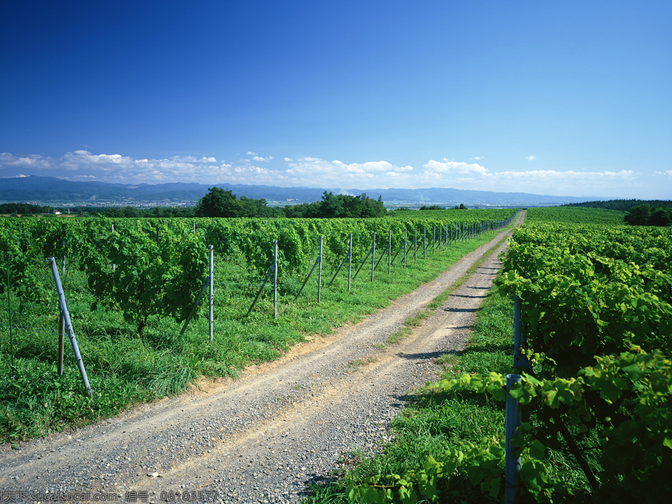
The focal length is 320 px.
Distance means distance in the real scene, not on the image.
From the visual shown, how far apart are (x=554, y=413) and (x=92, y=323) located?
8637 millimetres

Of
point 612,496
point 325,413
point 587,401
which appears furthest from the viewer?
point 325,413

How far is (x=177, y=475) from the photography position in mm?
3708

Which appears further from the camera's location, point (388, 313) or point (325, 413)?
point (388, 313)

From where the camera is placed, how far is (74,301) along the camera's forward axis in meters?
9.33

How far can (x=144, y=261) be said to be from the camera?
6.70 m

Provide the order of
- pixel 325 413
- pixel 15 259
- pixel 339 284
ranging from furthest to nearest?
pixel 339 284, pixel 15 259, pixel 325 413

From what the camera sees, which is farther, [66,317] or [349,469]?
[66,317]

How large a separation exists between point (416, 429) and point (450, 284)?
1133 cm

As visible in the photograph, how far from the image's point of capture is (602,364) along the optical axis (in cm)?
194

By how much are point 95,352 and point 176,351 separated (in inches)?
49.8

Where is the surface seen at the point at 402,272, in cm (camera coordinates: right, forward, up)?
(330, 1578, -103)

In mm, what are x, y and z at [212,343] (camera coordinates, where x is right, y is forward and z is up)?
(-2503, 6684, -1871)

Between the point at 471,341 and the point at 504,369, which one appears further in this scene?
the point at 471,341

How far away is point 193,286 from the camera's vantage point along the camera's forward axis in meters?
6.80

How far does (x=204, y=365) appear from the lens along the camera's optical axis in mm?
6011

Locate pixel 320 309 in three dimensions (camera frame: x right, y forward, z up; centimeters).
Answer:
(-46, 979, -173)

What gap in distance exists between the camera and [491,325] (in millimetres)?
8668

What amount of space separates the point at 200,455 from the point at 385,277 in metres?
11.2

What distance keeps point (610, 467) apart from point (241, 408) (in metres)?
4.55

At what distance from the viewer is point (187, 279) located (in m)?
6.78

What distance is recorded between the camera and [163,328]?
751cm

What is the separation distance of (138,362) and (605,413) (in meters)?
6.34
